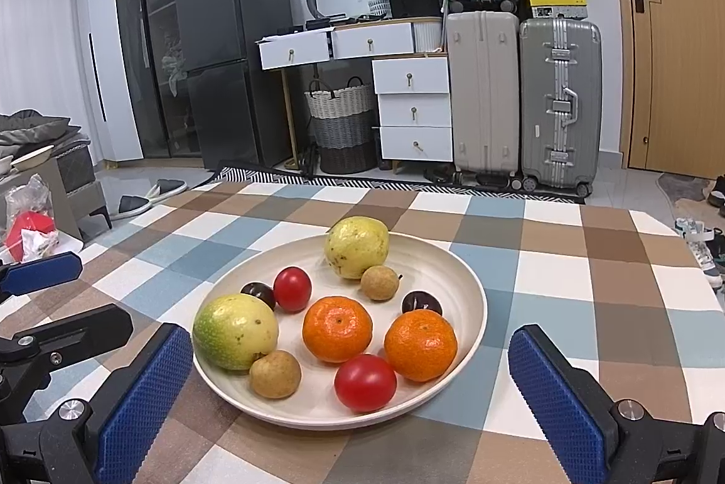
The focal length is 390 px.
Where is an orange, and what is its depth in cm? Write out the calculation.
Pixel: (338, 324)
Edges: (302, 329), (371, 329)
Apparent span = 371 - 302 = 69 px
True span ≈ 4.5 cm
Depth = focal length × true span / apparent span = 390 × 4.5 / 69 = 25.4 cm
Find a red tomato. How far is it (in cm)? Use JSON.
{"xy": [365, 380], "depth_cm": 20.0}
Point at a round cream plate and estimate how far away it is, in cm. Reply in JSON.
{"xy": [428, 267], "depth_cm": 32.6}
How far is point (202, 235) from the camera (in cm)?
46.3
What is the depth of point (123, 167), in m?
3.267
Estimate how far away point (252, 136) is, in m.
2.271
